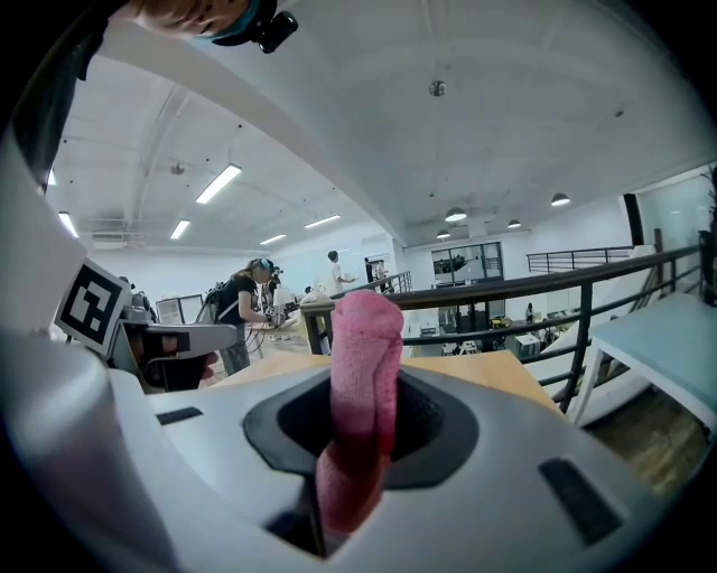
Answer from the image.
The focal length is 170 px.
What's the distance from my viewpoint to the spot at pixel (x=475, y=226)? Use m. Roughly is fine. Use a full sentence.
Along the camera's viewing axis, the spot at pixel (x=475, y=226) is 5.1 meters out.

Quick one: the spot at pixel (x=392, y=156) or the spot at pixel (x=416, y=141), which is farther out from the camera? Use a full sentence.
Measured from the camera, the farther of the spot at pixel (x=416, y=141) and the spot at pixel (x=392, y=156) is the spot at pixel (x=392, y=156).

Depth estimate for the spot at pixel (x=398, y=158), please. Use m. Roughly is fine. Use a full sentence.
The depth of the spot at pixel (x=398, y=158) is 2.9 meters.

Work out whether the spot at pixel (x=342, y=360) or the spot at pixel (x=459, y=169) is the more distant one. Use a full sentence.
Of the spot at pixel (x=342, y=360) and the spot at pixel (x=459, y=169), the one sitting further away is the spot at pixel (x=459, y=169).

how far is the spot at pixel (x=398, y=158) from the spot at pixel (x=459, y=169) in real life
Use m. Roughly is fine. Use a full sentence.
The real-world distance between the spot at pixel (x=459, y=169) and the spot at pixel (x=398, y=158) is approximately 1.5 meters.

